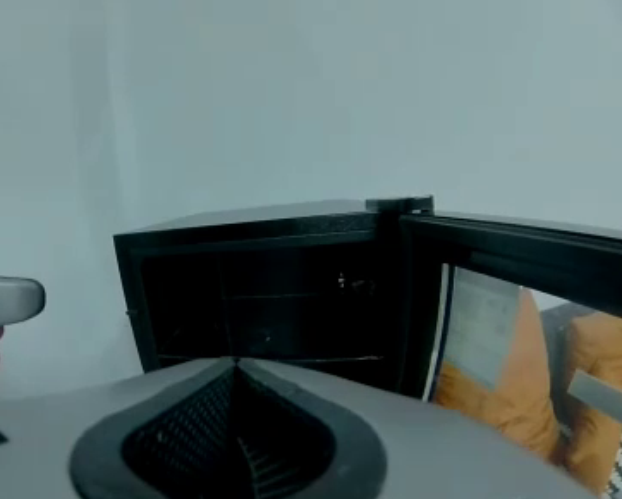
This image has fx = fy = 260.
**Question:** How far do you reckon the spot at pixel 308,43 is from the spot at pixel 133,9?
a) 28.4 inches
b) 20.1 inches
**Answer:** b

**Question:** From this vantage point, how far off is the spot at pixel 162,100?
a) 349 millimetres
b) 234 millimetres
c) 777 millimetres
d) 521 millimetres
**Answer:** d

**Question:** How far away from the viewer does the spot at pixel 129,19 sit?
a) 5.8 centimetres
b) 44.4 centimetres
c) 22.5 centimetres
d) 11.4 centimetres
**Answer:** b

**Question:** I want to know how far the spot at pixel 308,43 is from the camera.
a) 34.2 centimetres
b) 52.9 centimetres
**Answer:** b

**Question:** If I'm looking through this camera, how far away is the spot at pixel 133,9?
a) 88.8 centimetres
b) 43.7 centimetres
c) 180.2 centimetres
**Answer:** b

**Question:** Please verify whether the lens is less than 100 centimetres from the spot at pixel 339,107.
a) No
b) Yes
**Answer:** b

